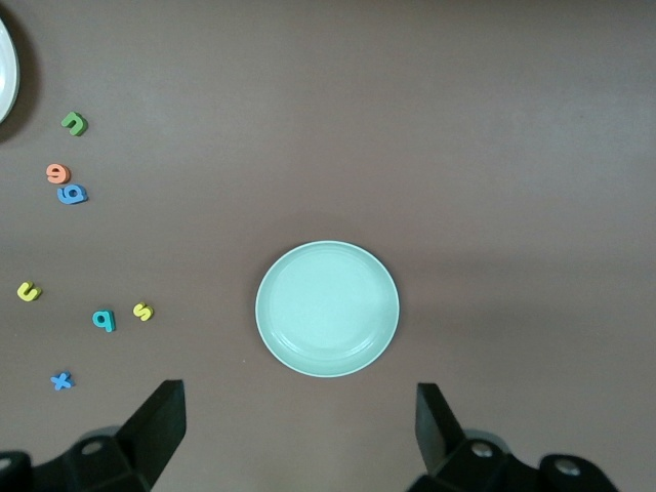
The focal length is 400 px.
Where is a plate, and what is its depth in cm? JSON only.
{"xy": [326, 304], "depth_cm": 56.7}
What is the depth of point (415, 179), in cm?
53.9
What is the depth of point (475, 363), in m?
0.59
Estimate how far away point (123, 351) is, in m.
0.58
